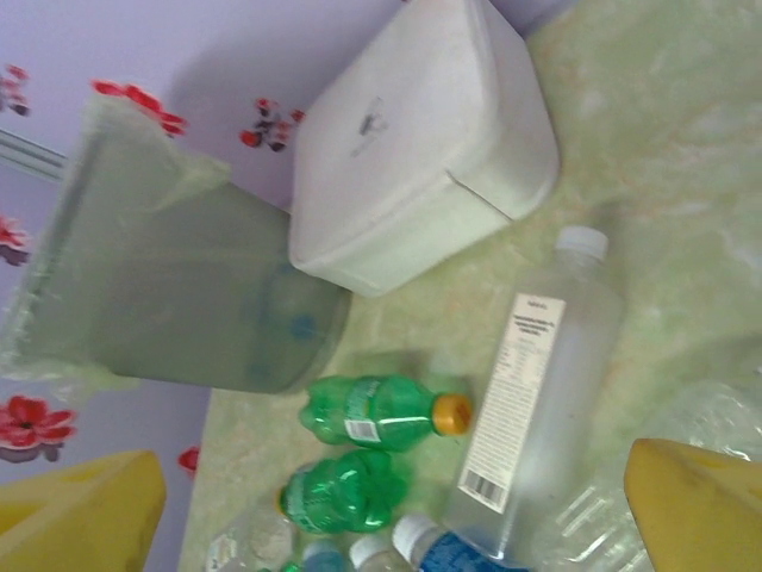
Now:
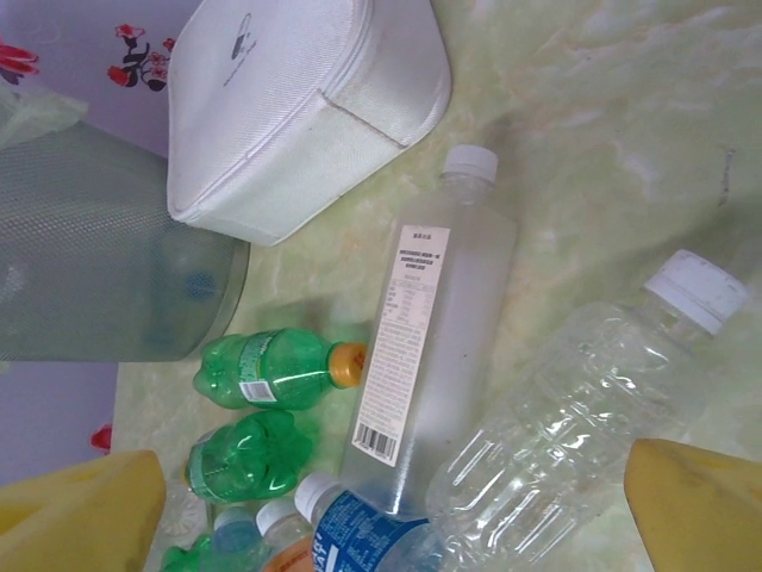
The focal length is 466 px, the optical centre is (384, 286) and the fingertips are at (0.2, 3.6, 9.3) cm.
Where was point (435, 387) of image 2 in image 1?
[542, 444]
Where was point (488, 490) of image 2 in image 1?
[600, 544]
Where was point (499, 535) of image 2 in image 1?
out of view
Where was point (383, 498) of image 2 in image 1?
[488, 543]
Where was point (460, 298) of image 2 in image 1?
[570, 364]
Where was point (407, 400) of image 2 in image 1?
[517, 453]
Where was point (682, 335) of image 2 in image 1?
out of view
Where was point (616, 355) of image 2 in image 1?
[725, 431]
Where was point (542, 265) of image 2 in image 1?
[646, 340]
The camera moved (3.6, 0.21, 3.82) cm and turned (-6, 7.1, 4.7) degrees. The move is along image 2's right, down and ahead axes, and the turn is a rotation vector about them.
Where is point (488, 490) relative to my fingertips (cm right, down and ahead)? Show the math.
In image 1: (600, 544)
Lens distortion: small
With the camera's turn undone = (600, 544) rotated by (6, -7.1, -4.7) degrees = (541, 459)
Shift in x = 541 - 488 = 53 px
Pixels from centre = 541 - 384 = 157 px
Depth = (focal length × move right - pixels from centre × move ahead) / shift = (466 × 3.6 - 157 × 3.82) / 53 = (1677.6 - 599.74) / 53 = 1077.86 / 53 = 20.3 cm
Right of the camera = (x - centre x) × depth / focal length = (488 - 384) × 20.3 / 466 = 4.5 cm
Down from the camera = (y - centre y) × depth / focal length = (490 - 286) × 20.3 / 466 = 8.9 cm
From the fingertips = (right, down, depth) - fingertips = (4.5, 8.9, 20.3) - (0.2, 3.6, 9.3) = (4.3, 5.3, 11.0) cm
If I closed now, would that point be between the fingertips? no
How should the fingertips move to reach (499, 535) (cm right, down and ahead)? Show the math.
In image 1: out of view, so can't triangulate
Depth ≈ 19.3 cm
Right of the camera = (x - centre x) × depth / focal length = (499 - 384) × 19.3 / 466 = 4.8 cm
Down from the camera = (y - centre y) × depth / focal length = (535 - 286) × 19.3 / 466 = 10.3 cm
From the fingertips = (right, down, depth) - fingertips = (4.8, 10.3, 19.3) - (0.2, 3.6, 9.3) = (4.6, 6.7, 10.0) cm
If I closed now, would that point be between the fingertips? no
